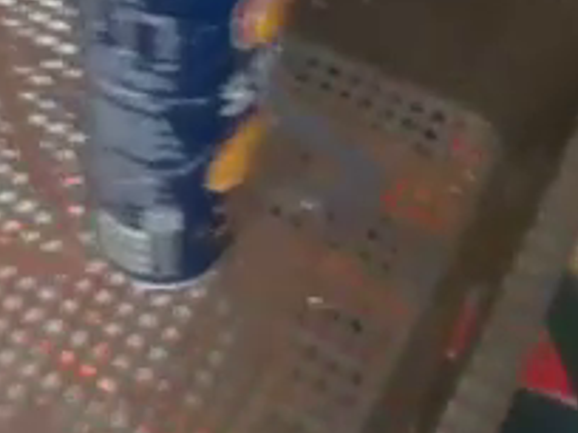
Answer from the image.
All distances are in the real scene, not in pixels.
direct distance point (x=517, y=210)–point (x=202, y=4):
7.0 inches
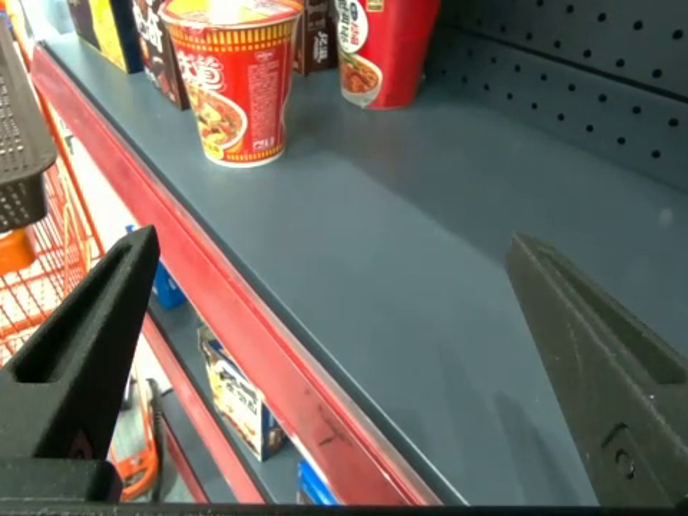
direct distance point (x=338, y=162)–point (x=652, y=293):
9.0 inches
